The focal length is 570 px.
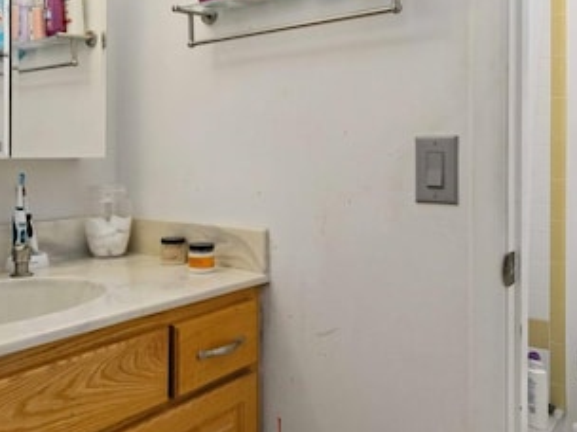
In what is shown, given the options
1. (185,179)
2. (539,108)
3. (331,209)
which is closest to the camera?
(331,209)

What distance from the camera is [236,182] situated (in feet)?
4.42

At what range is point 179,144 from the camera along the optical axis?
4.76 feet

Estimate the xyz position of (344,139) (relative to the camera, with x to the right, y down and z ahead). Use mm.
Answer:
(112, -161, 1177)

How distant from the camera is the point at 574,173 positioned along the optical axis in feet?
7.28

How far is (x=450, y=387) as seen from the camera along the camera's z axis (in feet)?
3.61

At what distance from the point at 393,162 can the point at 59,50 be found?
2.91 feet

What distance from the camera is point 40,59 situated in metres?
1.35

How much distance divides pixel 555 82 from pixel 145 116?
1.58 m

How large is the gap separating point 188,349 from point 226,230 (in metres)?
0.34

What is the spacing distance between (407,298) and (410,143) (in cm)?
30

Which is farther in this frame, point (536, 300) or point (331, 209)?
point (536, 300)

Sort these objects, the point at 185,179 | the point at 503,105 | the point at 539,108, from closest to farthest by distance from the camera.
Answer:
the point at 503,105 < the point at 185,179 < the point at 539,108

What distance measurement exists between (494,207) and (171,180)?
81cm

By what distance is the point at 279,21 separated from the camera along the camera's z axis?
124cm

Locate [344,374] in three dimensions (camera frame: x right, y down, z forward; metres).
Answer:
(0.11, 0.33, 1.23)

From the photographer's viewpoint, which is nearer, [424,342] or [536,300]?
[424,342]

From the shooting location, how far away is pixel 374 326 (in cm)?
118

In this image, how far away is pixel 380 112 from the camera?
113cm

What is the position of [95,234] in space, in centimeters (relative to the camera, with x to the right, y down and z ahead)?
(-51, 4, 146)

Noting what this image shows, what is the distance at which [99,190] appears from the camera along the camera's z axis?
152 cm

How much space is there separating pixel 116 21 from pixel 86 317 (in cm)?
96

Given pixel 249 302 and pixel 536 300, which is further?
pixel 536 300
